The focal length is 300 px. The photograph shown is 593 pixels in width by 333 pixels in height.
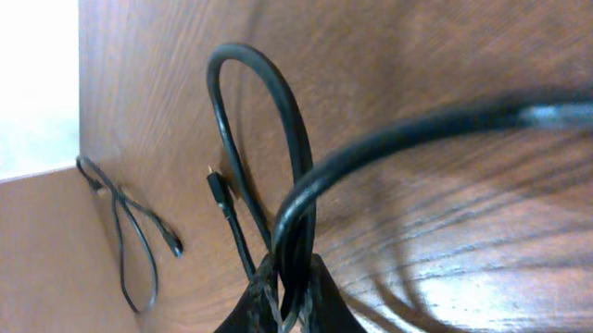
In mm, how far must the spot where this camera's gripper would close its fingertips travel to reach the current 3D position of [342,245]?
44

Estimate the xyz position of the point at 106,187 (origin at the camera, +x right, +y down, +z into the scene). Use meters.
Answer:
(-0.338, 0.040, 0.538)

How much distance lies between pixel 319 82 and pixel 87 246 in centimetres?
75.7

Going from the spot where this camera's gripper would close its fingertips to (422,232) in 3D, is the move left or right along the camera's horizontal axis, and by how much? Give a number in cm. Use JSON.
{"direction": "right", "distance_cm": 4.4}

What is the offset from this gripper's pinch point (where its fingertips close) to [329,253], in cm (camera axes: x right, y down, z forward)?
(1.7, 0.7, 4.6)

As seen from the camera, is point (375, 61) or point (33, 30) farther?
point (33, 30)

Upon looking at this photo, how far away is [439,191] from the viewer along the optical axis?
0.314ft

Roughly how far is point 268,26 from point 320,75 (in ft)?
0.127

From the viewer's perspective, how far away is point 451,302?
10.1cm

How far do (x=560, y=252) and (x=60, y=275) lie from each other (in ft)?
2.658

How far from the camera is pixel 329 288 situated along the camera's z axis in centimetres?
7.1

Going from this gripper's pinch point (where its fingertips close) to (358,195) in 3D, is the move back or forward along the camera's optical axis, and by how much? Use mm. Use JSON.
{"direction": "forward", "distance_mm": 26}

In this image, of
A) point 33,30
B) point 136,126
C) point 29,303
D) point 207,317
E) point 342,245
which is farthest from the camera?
point 29,303

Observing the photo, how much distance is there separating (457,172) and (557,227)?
2.7cm

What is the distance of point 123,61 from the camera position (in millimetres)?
302

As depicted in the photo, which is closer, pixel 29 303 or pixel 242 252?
pixel 242 252

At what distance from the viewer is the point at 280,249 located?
90 millimetres

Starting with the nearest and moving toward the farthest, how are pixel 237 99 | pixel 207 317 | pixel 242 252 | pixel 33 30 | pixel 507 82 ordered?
1. pixel 507 82
2. pixel 237 99
3. pixel 242 252
4. pixel 207 317
5. pixel 33 30

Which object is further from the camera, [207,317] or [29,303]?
[29,303]

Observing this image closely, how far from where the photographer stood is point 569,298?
0.253ft

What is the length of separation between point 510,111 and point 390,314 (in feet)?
0.290

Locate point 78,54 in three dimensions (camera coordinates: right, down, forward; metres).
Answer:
(-0.327, -0.168, 0.451)

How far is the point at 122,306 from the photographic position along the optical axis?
2.139 ft

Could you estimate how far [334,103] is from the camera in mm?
119

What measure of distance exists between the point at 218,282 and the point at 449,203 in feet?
0.686

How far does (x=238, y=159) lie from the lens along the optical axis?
176mm

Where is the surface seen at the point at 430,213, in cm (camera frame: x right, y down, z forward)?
(4.5, 1.6, 10.0)
